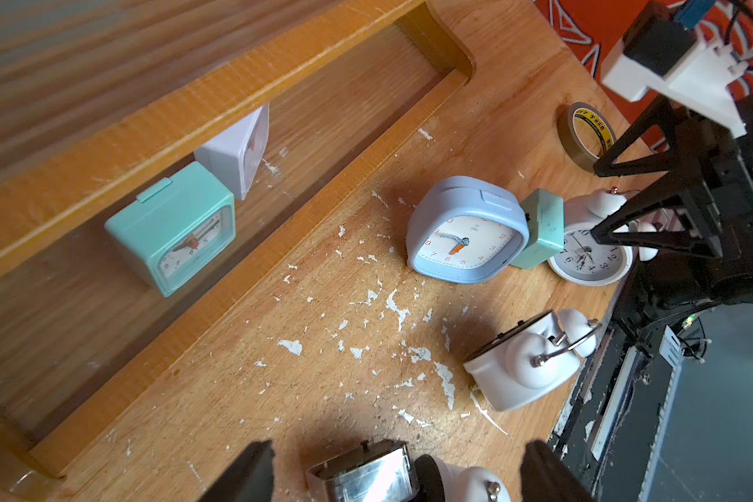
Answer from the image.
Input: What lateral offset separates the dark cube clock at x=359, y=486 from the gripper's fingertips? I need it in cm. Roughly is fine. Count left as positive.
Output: +2
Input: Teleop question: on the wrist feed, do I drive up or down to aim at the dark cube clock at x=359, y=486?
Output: down
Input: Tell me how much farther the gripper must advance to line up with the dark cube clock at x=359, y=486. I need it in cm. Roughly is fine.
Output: 8
